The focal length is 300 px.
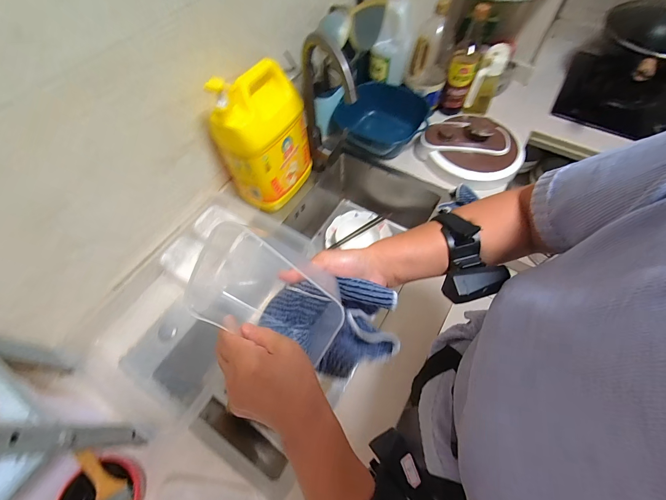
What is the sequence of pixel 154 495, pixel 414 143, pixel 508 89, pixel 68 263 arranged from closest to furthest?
pixel 154 495, pixel 68 263, pixel 414 143, pixel 508 89

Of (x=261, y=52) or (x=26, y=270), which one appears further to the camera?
(x=261, y=52)

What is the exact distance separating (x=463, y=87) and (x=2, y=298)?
1088mm

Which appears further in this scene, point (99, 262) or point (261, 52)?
point (261, 52)

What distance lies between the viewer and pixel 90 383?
519 mm

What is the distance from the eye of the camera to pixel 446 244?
336 mm

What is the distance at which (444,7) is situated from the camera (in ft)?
2.264

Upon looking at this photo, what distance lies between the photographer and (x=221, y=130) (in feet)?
1.910

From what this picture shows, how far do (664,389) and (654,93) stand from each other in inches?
44.76

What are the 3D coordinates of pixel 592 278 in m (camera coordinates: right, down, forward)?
(0.187, 0.020, 0.215)

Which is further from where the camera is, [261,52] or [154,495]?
[261,52]

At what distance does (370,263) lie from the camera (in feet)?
1.103

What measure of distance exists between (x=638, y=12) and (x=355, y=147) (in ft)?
2.502

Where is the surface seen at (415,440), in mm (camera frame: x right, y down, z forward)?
(156, 359, 566)

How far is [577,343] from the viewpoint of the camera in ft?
0.651

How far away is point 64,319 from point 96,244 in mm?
147

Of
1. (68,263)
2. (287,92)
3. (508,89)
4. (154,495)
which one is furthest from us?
(508,89)

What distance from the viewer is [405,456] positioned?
0.894 ft

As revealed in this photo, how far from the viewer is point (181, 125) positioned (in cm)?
58.7

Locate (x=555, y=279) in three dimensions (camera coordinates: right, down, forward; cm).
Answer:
(18.7, 2.5, 25.0)

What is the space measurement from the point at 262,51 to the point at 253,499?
0.860m

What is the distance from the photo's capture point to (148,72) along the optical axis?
1.630 feet

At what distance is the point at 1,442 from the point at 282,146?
0.590 m
